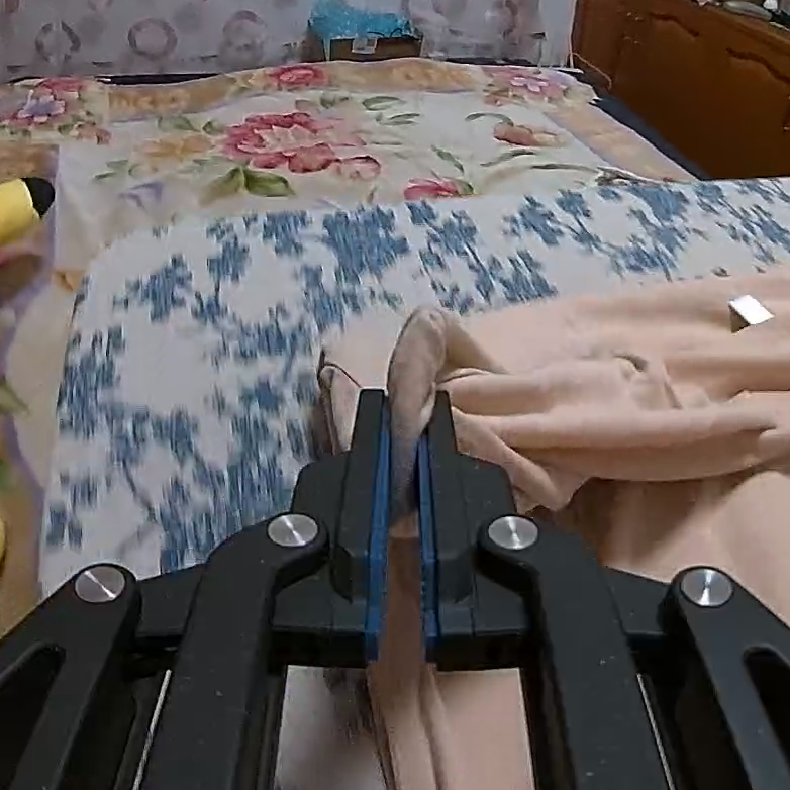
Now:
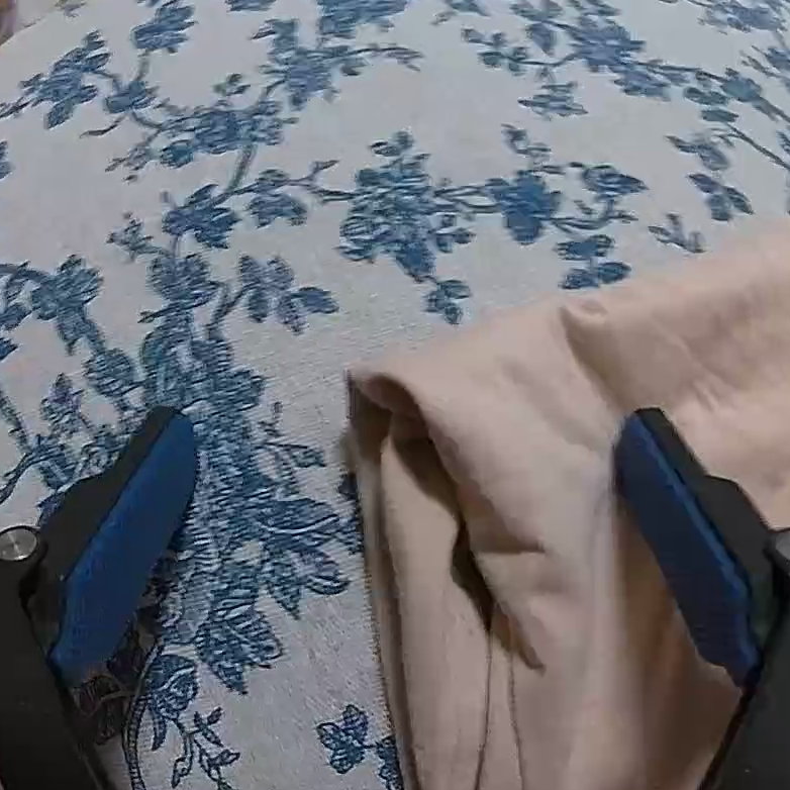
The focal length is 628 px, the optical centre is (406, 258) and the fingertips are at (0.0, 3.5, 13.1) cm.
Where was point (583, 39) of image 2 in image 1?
[513, 289]
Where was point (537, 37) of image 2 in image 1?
[481, 288]
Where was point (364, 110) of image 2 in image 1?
[365, 337]
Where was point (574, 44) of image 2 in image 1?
[506, 293]
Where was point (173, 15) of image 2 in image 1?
[234, 252]
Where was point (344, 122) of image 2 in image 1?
[352, 344]
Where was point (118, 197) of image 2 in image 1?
[207, 376]
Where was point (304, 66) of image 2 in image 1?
[326, 302]
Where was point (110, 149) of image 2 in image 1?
[199, 343]
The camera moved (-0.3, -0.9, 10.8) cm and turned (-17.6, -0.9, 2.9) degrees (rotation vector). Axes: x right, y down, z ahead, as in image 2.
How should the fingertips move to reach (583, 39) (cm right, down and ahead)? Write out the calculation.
Same point in image 1: (513, 289)
Lens distortion: too large to triangulate
Estimated depth ~ 20.5 cm
Right of the camera ~ 6.2 cm
Down from the camera ~ -7.7 cm
From the fingertips = (right, down, depth) - fingertips = (6.2, -7.7, 20.5) - (0.0, 3.5, 13.1) = (6.2, -11.2, 7.4) cm
Between the fingers? no
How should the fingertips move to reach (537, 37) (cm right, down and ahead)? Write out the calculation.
Same point in image 1: (481, 288)
Lens distortion: too large to triangulate
Estimated depth ~ 20.3 cm
Right of the camera ~ 4.5 cm
Down from the camera ~ -7.6 cm
From the fingertips = (right, down, depth) - fingertips = (4.5, -7.6, 20.3) - (0.0, 3.5, 13.1) = (4.5, -11.1, 7.2) cm
Between the fingers? no
